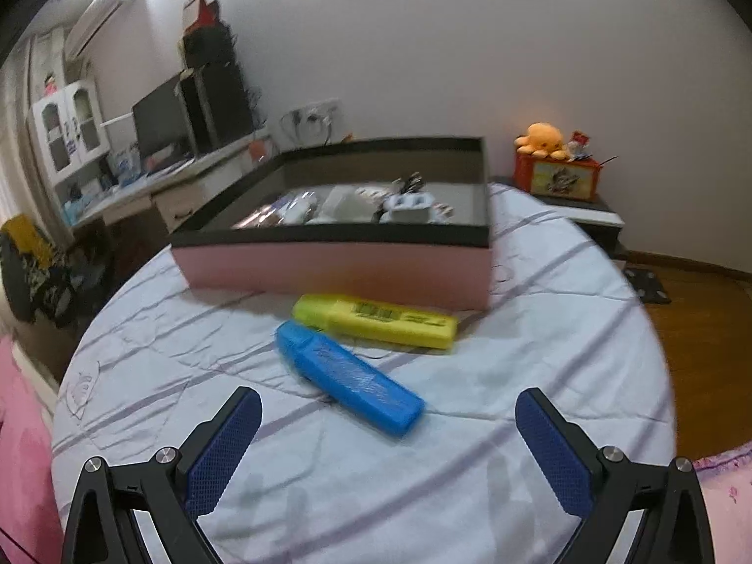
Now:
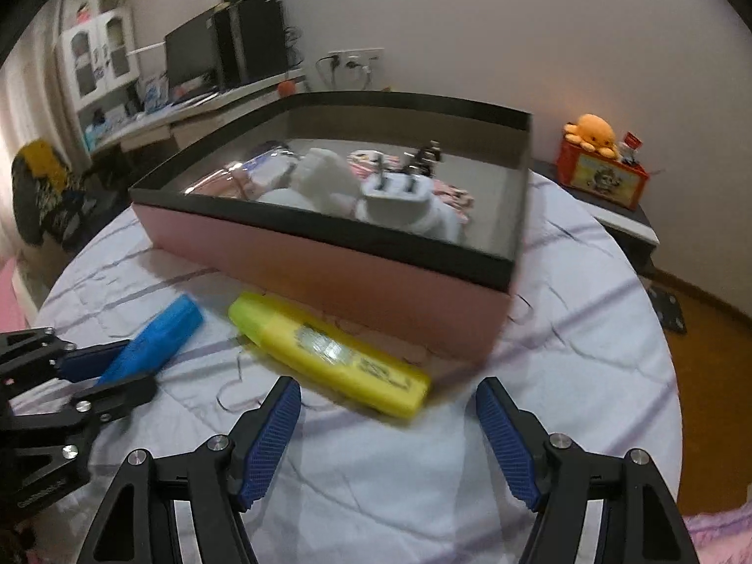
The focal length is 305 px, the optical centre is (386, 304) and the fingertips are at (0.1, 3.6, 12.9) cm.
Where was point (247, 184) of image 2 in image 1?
[278, 221]
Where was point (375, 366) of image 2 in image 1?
[418, 317]
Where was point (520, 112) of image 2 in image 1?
[472, 138]
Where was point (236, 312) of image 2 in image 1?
[299, 310]
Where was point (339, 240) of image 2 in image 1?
[377, 238]
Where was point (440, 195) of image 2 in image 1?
[434, 207]
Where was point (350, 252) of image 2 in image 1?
[386, 245]
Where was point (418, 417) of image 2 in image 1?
[454, 346]
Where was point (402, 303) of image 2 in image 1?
[425, 274]
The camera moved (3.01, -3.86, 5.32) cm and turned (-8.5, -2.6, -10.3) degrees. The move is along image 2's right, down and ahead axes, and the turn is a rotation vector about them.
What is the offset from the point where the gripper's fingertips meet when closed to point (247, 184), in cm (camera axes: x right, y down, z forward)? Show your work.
In image 1: (278, 221)
Lens distortion: too large to triangulate
Depth ≈ 17.8 cm
Right of the camera ≈ -9.4 cm
Down from the camera ≈ -8.1 cm
Offset = (right, down, depth) − fingertips = (-9.4, -8.1, 17.8) − (0.1, 3.6, 12.9) = (-9.5, -11.7, 4.9) cm
Between the fingers? no
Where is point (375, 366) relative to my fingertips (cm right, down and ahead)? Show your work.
In image 1: (418, 317)
Lens distortion: small
With the camera's turn undone = (418, 317) rotated by (8.5, 2.6, 10.3) degrees = (433, 279)
Disparity in y = 279 − 366 = -87 px
Pixels from centre = 279 − 304 = -25 px
Depth = (focal length × move down − pixels from centre × move ahead) / disparity = (305 × (-3.86) − (-25) × 5.32) / (-87) = (-1177.3 − (-133)) / (-87) = -1044.3 / (-87) = 12.0 cm
Right of the camera = (x − centre x) × depth / focal length = (375 − 386) × 12.0 / 305 = -0.4 cm
Down from the camera = (y − centre y) × depth / focal length = (366 − 304) × 12.0 / 305 = 2.4 cm
Offset = (right, down, depth) − fingertips = (-0.4, 2.4, 12.0) − (0.1, 3.6, 12.9) = (-0.5, -1.2, -0.9) cm
Between the fingers? maybe
